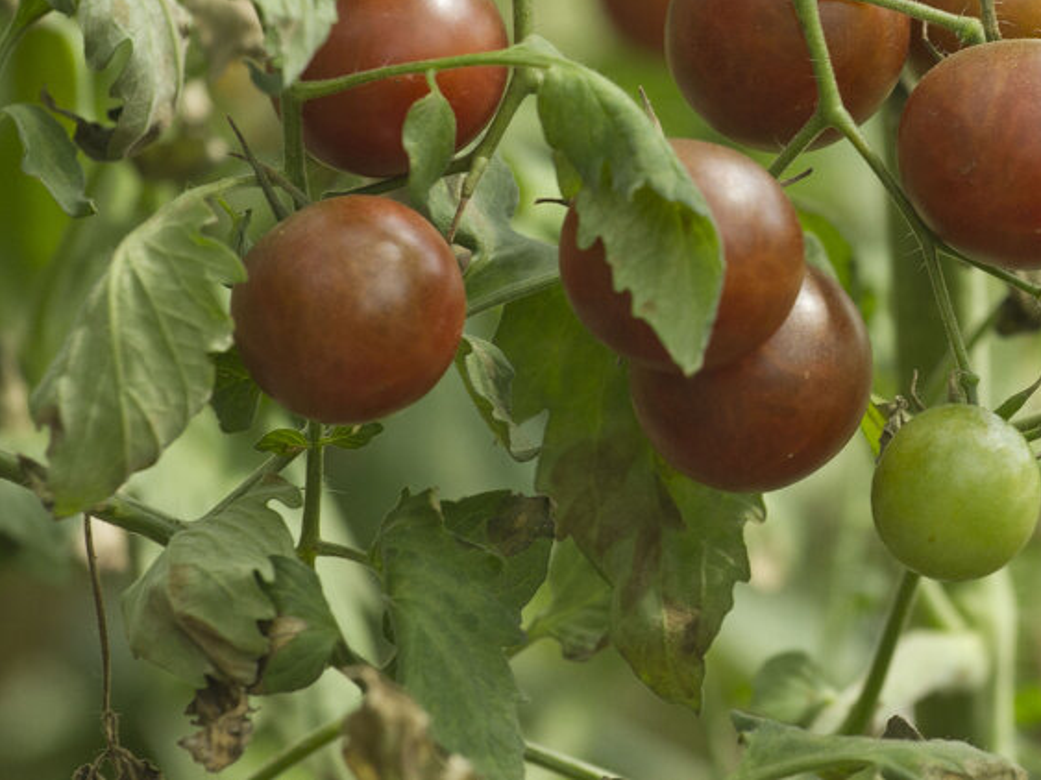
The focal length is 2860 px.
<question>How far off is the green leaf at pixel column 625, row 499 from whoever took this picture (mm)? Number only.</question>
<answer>397</answer>
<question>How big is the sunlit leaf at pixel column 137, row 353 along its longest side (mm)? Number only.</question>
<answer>43</answer>
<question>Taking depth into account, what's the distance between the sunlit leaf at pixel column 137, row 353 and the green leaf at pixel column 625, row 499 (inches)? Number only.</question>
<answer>3.3</answer>
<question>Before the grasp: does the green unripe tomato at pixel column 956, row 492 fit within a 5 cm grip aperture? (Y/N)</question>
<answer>Y</answer>
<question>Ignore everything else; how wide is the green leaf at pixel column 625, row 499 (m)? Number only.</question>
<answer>0.028</answer>
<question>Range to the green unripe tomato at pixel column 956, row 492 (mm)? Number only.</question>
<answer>362</answer>
